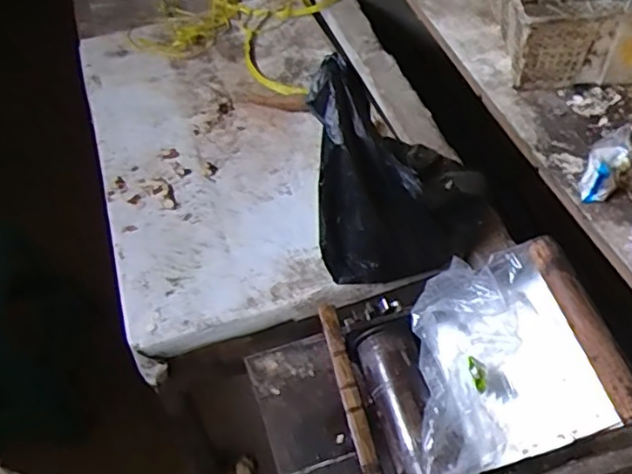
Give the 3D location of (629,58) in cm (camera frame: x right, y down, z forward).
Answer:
(56.4, -32.1, 107.6)

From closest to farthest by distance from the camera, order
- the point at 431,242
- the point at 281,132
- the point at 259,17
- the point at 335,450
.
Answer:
the point at 335,450, the point at 431,242, the point at 281,132, the point at 259,17

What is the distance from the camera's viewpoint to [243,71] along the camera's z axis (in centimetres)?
129.5

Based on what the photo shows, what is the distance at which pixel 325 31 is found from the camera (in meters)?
1.411

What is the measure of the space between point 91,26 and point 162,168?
573 mm

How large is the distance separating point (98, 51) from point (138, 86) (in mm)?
184

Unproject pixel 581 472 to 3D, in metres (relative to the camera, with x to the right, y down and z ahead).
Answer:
(0.167, 0.148, 0.376)

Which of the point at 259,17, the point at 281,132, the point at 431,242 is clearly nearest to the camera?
the point at 431,242

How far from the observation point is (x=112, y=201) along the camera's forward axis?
42.10 inches

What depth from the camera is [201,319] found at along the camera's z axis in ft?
2.951

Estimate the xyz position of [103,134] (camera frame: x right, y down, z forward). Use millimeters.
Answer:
(-435, -209, 1225)

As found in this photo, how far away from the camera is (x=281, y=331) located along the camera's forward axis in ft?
3.153

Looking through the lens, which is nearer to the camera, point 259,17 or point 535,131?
point 535,131

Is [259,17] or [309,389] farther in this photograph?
[259,17]

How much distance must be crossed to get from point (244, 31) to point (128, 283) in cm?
71.6

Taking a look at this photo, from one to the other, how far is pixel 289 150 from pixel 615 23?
60.2 cm

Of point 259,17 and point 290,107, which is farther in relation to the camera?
point 259,17

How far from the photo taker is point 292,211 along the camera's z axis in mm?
1022

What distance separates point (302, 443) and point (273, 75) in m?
0.810

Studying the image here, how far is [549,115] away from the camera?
1084mm

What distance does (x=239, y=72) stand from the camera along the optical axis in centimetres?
129.4

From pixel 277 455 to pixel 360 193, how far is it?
0.364 meters

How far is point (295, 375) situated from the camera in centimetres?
81.3
